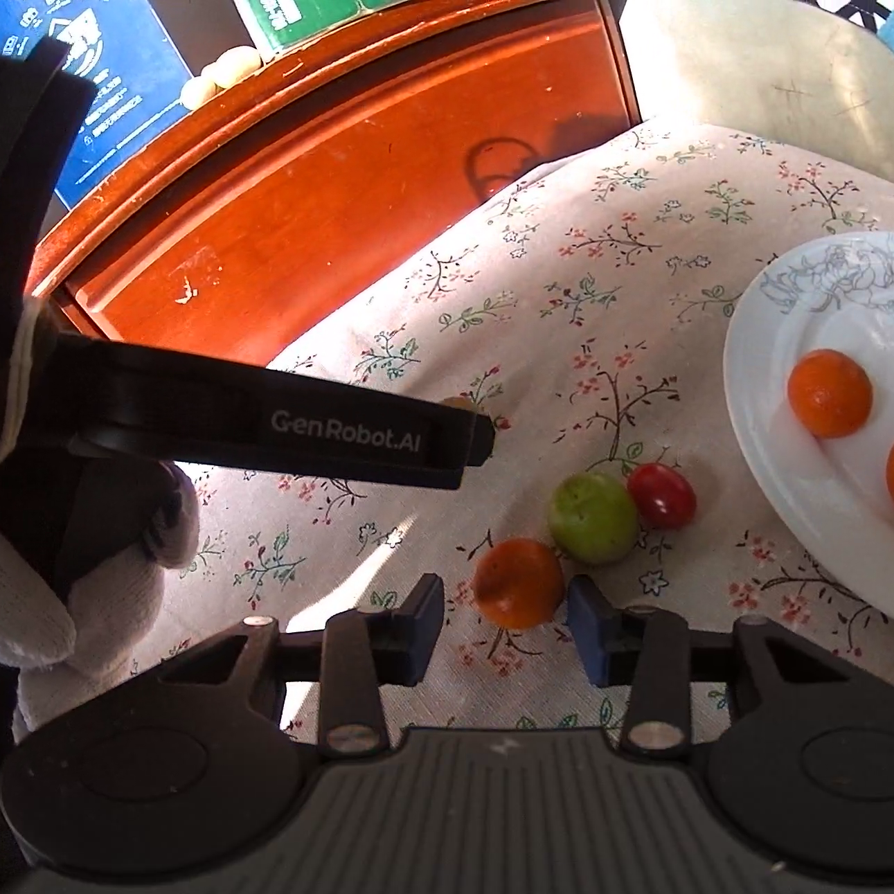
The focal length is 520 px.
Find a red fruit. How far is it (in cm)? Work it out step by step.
Location: (662, 495)
Edges: (647, 464), (679, 527)
Apparent size = √((679 − 647)² + (527 − 464)²) = 71 px
Actual size ≈ 2.4 cm
Distance = focal length × actual size / apparent size = 520 × 2.4 / 71 = 17.6 cm
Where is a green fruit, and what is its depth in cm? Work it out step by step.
Location: (593, 514)
Edges: (593, 473), (593, 564)
Apparent size = 564 − 473 = 91 px
Actual size ≈ 2.9 cm
Distance = focal length × actual size / apparent size = 520 × 2.9 / 91 = 16.6 cm
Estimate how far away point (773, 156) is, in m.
0.26
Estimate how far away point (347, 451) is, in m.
0.10
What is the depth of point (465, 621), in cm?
17.5
